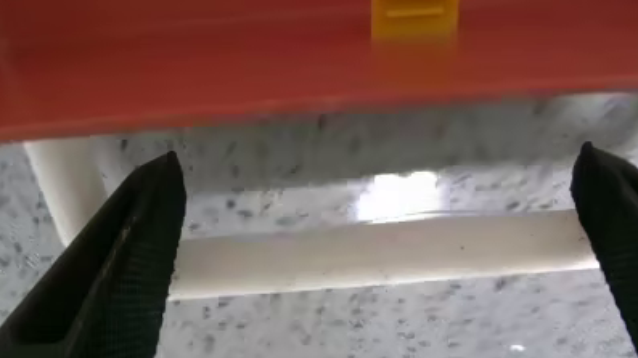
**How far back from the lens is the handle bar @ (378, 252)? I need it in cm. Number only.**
11.9

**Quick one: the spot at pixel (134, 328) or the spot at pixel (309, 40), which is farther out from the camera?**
spot at pixel (309, 40)

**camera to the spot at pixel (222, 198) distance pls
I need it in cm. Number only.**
14.7

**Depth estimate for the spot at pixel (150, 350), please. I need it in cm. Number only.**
9.3

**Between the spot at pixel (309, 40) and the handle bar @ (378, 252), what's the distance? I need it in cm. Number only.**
4.9

